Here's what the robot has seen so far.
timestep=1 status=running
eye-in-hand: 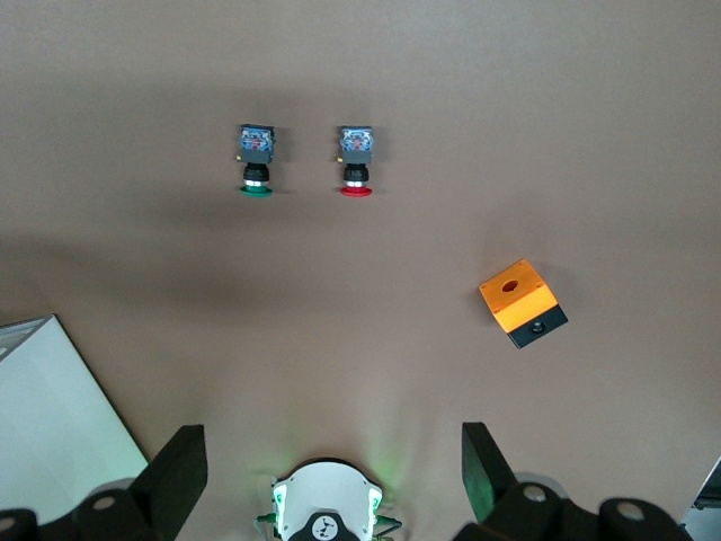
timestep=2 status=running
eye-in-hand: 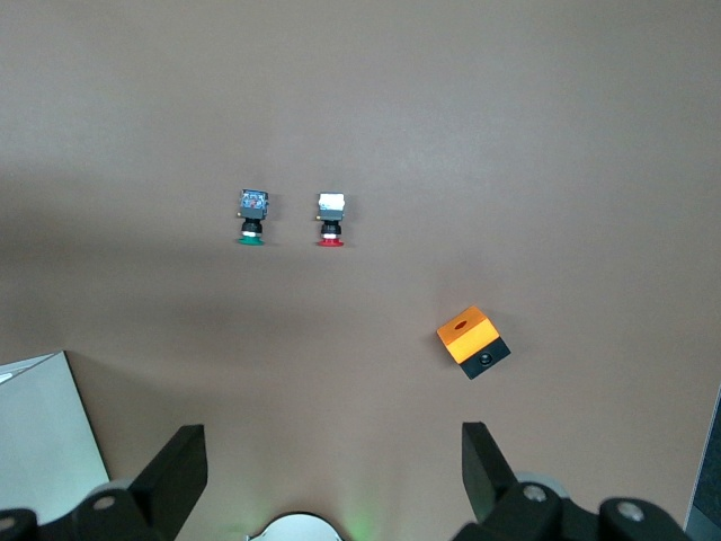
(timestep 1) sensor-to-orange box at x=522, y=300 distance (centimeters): 52.1
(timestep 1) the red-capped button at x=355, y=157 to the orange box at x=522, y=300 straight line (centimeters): 25.9
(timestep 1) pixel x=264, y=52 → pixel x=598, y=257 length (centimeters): 48.4
